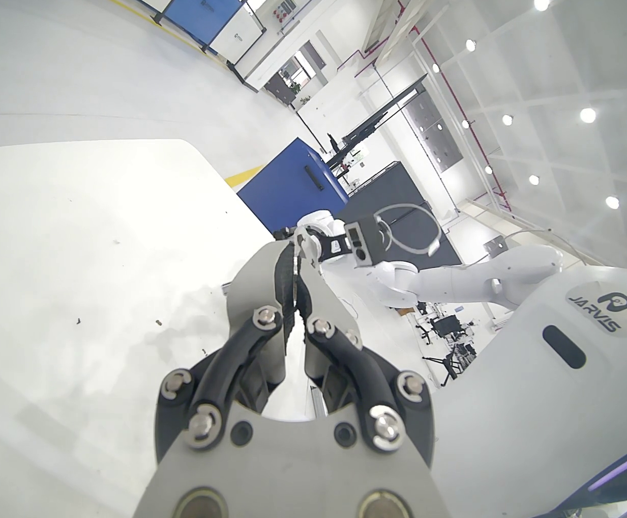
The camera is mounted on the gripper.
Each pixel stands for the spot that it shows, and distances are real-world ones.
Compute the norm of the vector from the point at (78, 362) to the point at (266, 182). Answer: Roughly 111.2 centimetres.
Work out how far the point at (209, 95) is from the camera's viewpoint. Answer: Roughly 306.7 centimetres.
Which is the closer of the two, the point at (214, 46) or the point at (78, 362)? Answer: The point at (78, 362).
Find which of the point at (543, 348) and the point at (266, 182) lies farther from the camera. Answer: The point at (266, 182).
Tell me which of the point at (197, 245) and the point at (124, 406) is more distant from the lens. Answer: The point at (197, 245).
